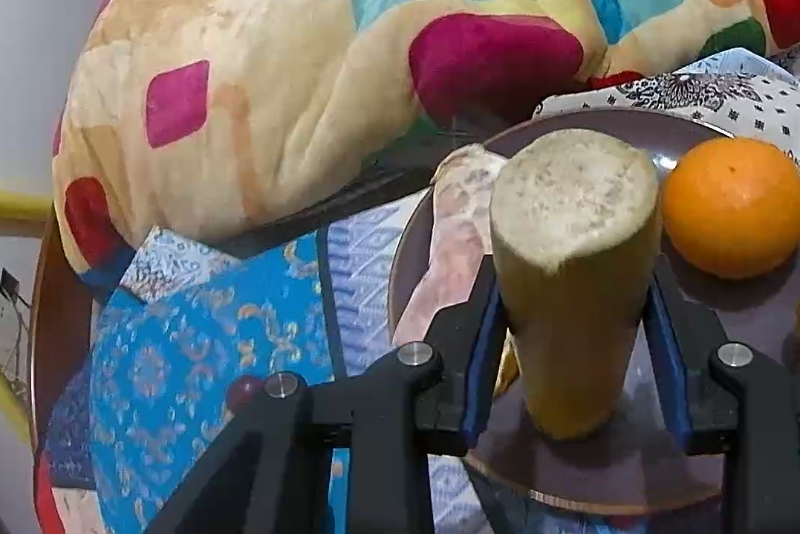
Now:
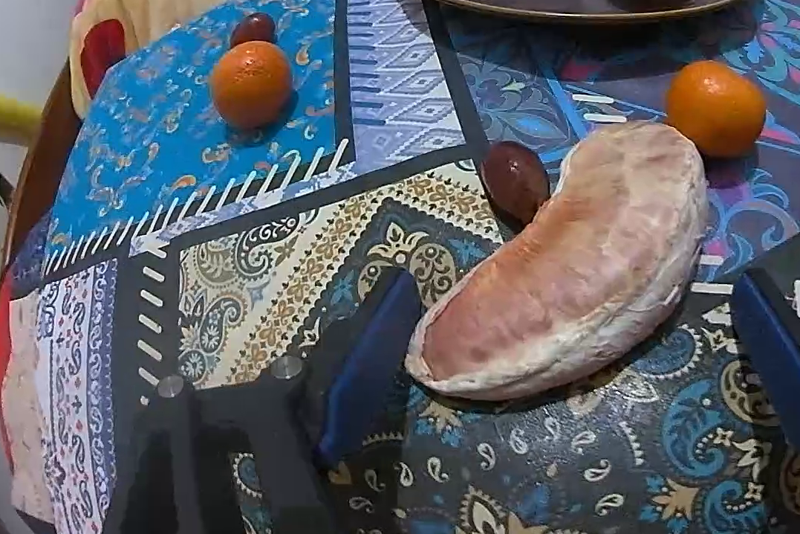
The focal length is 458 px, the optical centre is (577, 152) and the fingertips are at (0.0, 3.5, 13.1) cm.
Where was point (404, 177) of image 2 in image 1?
out of view
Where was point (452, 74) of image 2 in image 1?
[496, 518]
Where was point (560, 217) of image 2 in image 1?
out of view
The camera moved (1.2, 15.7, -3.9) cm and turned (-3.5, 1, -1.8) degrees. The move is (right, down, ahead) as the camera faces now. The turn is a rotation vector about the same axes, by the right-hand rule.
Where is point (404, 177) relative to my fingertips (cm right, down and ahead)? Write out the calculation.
In image 1: out of view, so can't triangulate
Depth ≈ 14.1 cm
Right of the camera ≈ -5.6 cm
Down from the camera ≈ 0.8 cm
From the fingertips = (right, down, depth) - fingertips = (-5.6, 0.8, 14.1) - (0.0, 3.5, 13.1) = (-5.6, -2.7, 1.0) cm
Between the fingers? no
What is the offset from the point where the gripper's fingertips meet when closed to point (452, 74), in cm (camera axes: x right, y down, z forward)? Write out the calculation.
In image 1: (496, 518)
Lens distortion: too large to triangulate
Depth ≈ 17.4 cm
Right of the camera ≈ -4.9 cm
Down from the camera ≈ -3.1 cm
From the fingertips = (right, down, depth) - fingertips = (-4.9, -3.1, 17.4) - (0.0, 3.5, 13.1) = (-4.9, -6.6, 4.3) cm
Between the fingers? no
